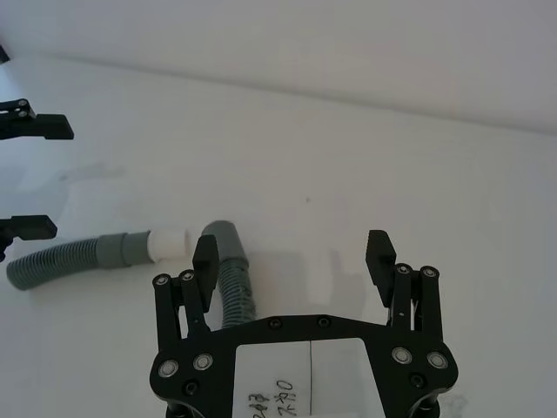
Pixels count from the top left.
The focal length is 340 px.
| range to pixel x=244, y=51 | 41 centimetres |
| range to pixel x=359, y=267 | 26 centimetres |
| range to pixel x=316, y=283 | 26 centimetres |
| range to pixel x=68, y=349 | 23 centimetres |
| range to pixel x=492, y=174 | 32 centimetres |
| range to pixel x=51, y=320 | 24 centimetres |
